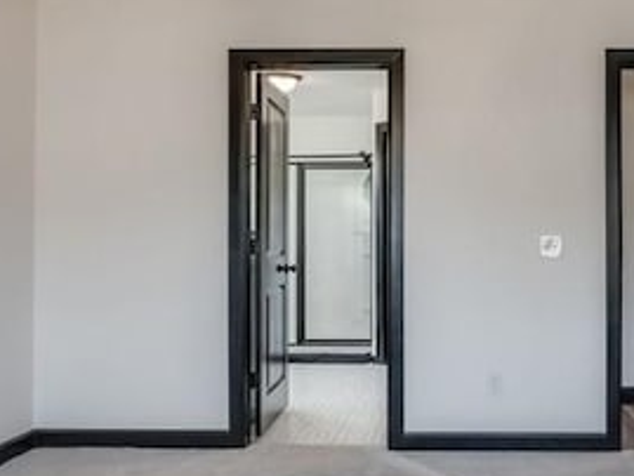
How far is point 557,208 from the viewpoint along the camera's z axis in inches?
157

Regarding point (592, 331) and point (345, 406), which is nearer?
point (592, 331)

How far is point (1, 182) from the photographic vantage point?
433 centimetres

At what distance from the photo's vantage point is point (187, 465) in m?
4.08

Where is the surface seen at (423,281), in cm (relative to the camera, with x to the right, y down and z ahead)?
(57, 23, 414)

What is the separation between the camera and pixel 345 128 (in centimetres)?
776

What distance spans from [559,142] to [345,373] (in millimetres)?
3263

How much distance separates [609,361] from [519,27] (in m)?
1.85

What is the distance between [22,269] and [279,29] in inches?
72.7

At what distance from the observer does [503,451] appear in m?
4.01

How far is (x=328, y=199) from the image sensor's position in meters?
7.80

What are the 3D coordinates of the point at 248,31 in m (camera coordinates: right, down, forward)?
(-0.34, -1.11, 4.35)

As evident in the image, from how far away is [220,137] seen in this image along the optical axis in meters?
4.38

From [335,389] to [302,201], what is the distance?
2.40 m

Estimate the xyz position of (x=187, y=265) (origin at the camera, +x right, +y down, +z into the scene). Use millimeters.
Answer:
(-660, 142, 4431)

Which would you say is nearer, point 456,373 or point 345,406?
point 456,373

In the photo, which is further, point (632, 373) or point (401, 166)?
point (632, 373)

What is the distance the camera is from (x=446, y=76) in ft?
13.5

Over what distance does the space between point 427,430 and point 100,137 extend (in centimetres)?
236

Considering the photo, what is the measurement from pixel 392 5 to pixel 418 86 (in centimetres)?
46

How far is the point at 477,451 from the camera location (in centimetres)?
403
